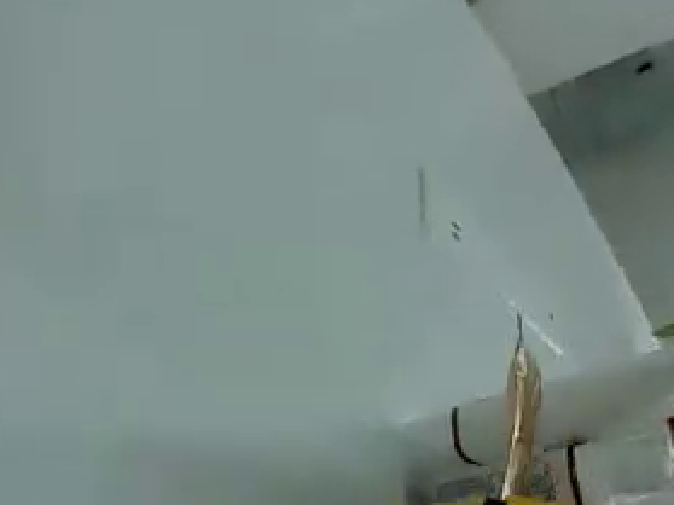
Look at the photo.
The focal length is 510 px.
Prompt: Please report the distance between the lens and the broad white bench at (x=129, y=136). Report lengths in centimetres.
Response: Somewhere near 17.7 centimetres.

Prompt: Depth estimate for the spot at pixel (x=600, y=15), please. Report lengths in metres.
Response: Its depth is about 2.131 metres.

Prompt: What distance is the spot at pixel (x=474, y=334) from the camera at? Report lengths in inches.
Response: It's 13.6 inches away.

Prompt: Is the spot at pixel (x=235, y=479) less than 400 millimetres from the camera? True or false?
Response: true

